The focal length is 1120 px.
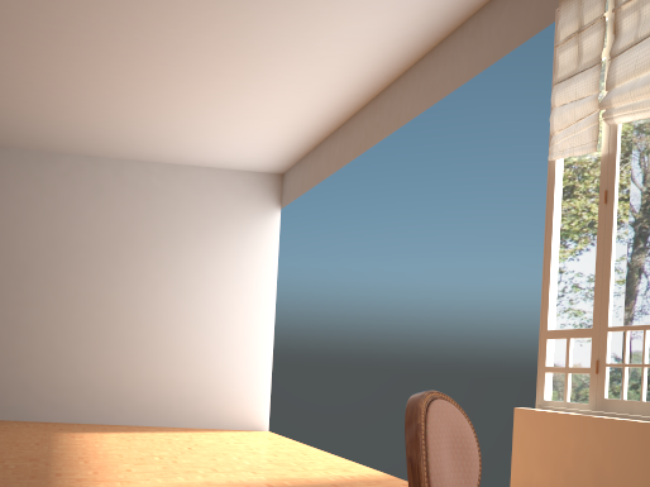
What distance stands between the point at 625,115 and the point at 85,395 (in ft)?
39.1

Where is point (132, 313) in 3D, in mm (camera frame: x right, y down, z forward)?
(-2906, 1051, 16892)

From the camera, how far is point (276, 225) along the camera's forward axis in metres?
17.5

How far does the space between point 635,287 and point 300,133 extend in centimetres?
878

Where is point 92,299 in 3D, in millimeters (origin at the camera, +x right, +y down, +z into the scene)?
(-3469, 836, 16781)

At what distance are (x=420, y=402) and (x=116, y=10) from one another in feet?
25.2

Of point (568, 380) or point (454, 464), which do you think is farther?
point (568, 380)

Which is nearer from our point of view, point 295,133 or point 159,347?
point 295,133

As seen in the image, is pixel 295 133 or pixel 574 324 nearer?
pixel 574 324

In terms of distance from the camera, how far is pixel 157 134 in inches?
597

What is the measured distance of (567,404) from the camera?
6.86 m

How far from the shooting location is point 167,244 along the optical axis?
17.1 meters

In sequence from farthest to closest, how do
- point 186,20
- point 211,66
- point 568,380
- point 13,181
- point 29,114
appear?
point 13,181, point 29,114, point 211,66, point 186,20, point 568,380

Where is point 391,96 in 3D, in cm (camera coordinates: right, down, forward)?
(69, -151, 1182)

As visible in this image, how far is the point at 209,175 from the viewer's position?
17363mm

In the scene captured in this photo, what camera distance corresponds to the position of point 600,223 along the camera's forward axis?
6.67 metres

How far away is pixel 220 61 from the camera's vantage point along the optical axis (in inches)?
449

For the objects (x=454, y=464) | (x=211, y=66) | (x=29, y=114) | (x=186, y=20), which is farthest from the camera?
(x=29, y=114)

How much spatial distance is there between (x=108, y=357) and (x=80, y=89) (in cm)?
518

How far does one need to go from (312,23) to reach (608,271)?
4.45 metres

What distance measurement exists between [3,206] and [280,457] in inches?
267

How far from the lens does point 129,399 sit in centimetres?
1674

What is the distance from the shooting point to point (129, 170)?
56.1ft
